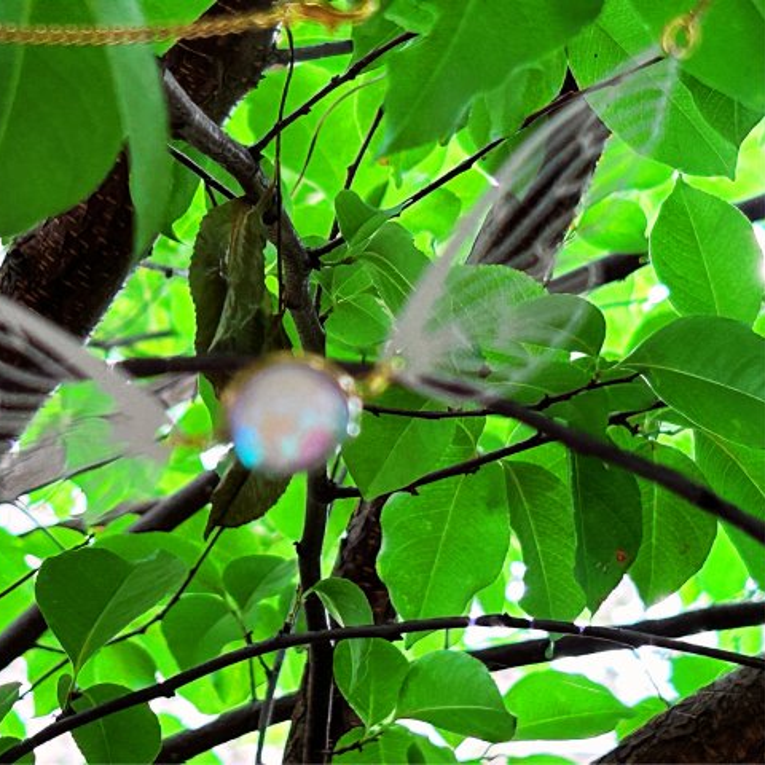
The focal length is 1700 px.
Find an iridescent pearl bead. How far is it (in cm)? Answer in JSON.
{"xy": [289, 416], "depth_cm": 14.2}
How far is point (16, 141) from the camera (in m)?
0.12
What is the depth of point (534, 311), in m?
0.17
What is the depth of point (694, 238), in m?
0.19
